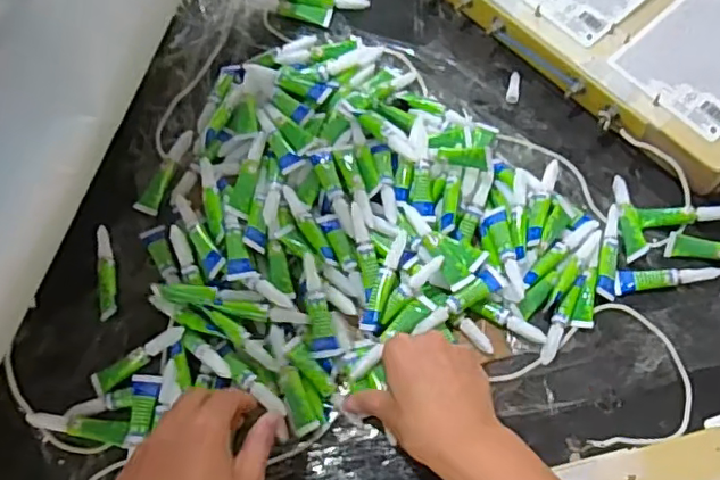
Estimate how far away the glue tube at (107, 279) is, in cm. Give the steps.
Edges: (104, 226), (107, 320)
True size ≈ 7.7 cm
Size in the image = √((107 - 104)² + (320 - 226)²) = 94 px
Focal length ≈ 670 px
Distance = focal length × true size / size in the image = 670 × 7.7 / 94 = 54.9 cm
